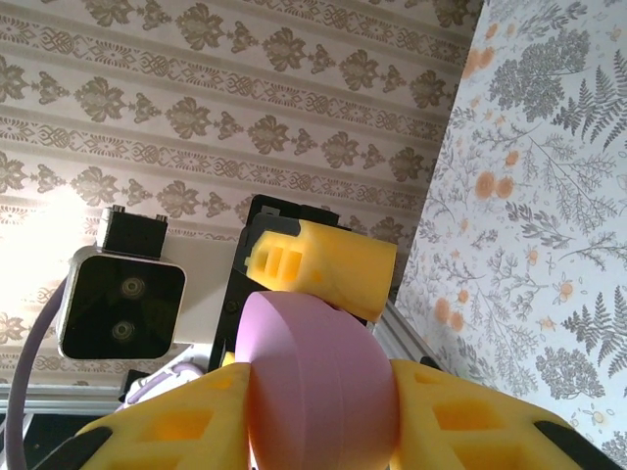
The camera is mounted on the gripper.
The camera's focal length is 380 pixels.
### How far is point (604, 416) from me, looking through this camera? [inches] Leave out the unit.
13.6

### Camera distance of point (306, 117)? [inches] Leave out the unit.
26.7

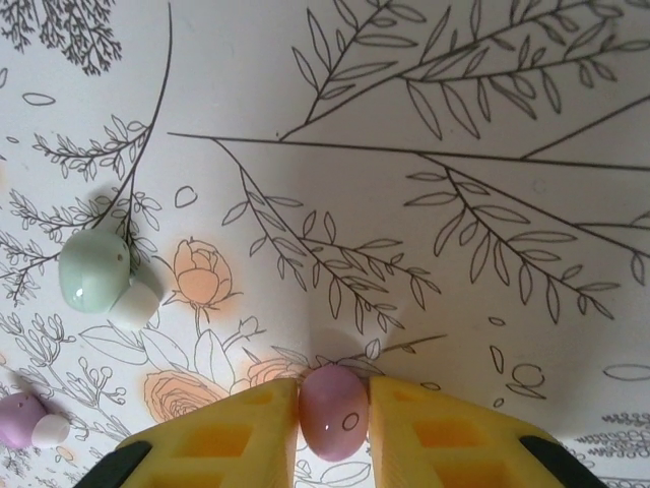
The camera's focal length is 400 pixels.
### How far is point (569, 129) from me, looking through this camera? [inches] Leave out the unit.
2.2

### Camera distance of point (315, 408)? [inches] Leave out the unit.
3.4

